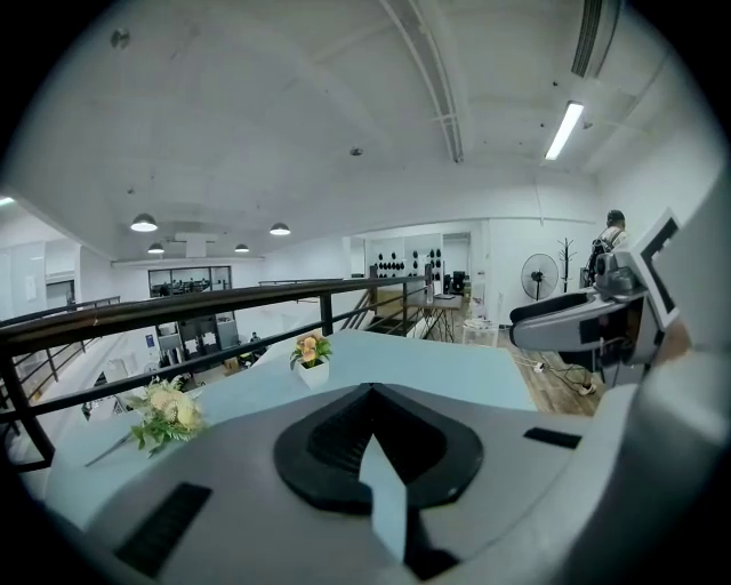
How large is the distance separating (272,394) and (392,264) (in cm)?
543.3

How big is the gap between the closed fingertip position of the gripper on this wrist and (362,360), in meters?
0.493

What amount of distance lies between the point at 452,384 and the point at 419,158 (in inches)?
156.87

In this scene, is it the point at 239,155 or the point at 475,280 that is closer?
the point at 239,155

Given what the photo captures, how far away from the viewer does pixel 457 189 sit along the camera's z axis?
2.798m

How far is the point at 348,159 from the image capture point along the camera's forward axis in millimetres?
2885

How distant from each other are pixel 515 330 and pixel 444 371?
0.395 m

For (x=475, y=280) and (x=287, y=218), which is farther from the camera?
(x=287, y=218)

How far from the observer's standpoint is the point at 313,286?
847mm

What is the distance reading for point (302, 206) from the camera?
4530mm

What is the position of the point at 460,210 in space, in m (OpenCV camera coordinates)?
(1.760, -1.626, 2.857)

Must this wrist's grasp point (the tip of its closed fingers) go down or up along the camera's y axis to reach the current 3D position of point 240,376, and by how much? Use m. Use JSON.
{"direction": "down", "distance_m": 0.193}

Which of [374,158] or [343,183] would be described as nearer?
[374,158]

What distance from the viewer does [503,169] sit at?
2.301m

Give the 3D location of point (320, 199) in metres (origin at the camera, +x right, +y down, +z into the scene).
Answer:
(-1.301, -2.630, 4.233)

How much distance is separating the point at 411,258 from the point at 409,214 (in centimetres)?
203.6

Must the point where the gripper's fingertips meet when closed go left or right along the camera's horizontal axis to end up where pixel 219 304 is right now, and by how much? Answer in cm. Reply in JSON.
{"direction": "left", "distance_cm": 50.6}

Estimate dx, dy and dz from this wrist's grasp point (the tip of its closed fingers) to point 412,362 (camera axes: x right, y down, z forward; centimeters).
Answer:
(14.1, 17.0, 43.5)

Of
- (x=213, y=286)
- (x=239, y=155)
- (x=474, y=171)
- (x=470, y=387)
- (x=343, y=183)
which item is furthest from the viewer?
(x=213, y=286)

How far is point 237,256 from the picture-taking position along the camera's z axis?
5213 millimetres

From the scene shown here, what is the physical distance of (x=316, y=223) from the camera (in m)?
4.446

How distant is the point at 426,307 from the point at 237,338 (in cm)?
754.9

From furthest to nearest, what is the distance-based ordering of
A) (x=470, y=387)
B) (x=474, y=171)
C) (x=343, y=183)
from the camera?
(x=343, y=183) → (x=474, y=171) → (x=470, y=387)

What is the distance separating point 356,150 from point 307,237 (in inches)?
123.25

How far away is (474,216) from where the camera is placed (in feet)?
9.038

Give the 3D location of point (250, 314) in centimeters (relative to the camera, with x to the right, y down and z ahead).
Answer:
(-467.5, 74.8, 606.5)

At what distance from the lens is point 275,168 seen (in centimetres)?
277.3
